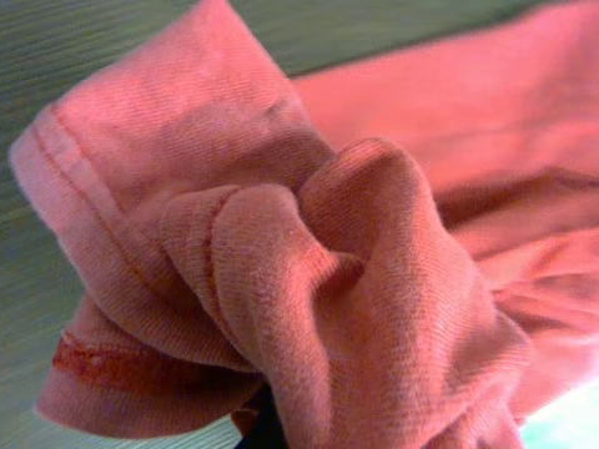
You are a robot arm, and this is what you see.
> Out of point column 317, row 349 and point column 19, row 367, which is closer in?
Point column 317, row 349
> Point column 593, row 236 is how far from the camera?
6.9 inches
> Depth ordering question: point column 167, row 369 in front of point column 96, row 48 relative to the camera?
Yes
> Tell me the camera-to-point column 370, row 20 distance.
7.4 inches
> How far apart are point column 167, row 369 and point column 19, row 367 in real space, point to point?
4.7 inches
